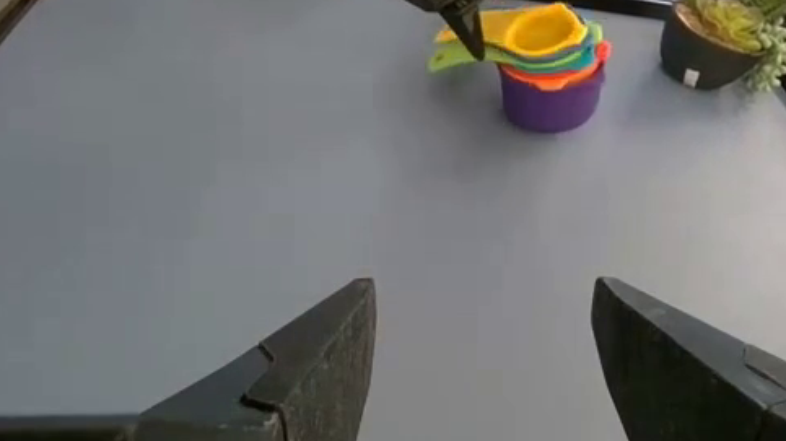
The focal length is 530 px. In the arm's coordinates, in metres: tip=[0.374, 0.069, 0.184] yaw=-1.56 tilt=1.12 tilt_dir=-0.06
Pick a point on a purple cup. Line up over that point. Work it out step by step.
Purple cup: at (550, 103)
Where the gripper would land: below the picture
Gap right in the picture ≈ 0.084 m
Gap up in the picture ≈ 0.278 m
Picture right, in the arm's axes = (cos(yaw), sin(yaw)) = (cos(-1.56), sin(-1.56)) = (0.011, -1.000)
Picture up, in the arm's axes = (-sin(yaw), cos(yaw)) = (1.000, 0.011)
Move = gap right * picture right + gap up * picture up = 0.084 * (0.011, -1.000) + 0.278 * (1.000, 0.011) = (0.279, -0.081) m
Goal = tip + move = (0.374, 0.069) + (0.279, -0.081) = (0.653, -0.012) m
Distance to move = sqrt(0.279^2 + (-0.081)^2) = 0.291 m
Already lined up (within 0.02 m)? 0.291 >= 0.02, so no
